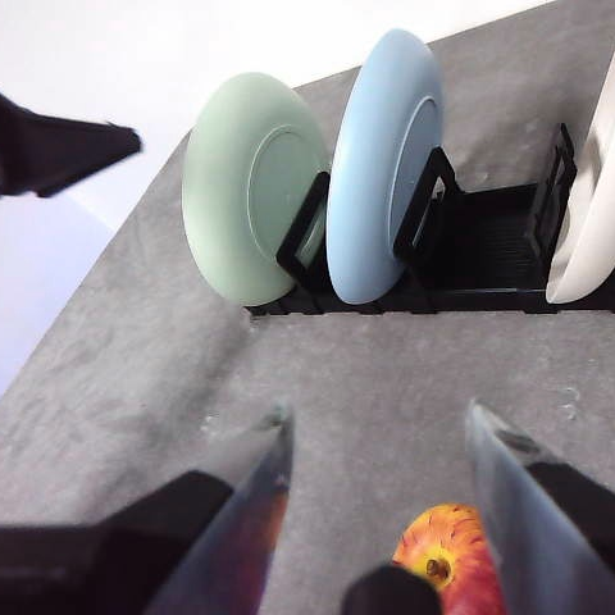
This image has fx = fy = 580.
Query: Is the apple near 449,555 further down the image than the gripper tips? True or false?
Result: true
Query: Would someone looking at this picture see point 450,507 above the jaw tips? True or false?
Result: false
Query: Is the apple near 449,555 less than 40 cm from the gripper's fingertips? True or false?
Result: true
